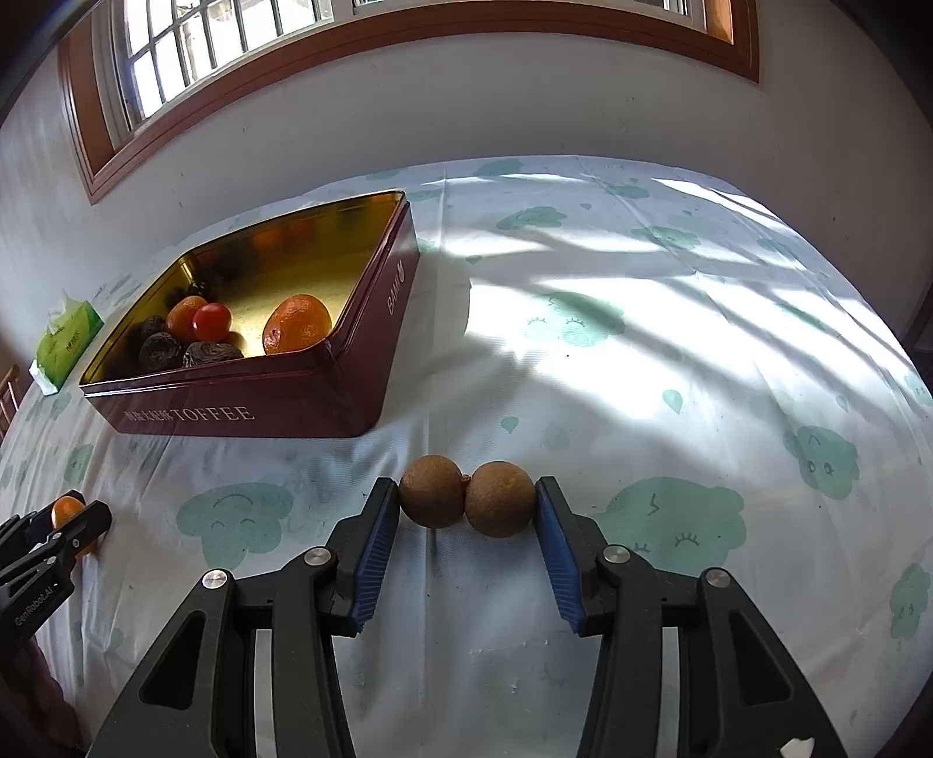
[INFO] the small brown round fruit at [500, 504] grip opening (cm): 2
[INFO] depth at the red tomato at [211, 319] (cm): 20
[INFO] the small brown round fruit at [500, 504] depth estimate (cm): 10
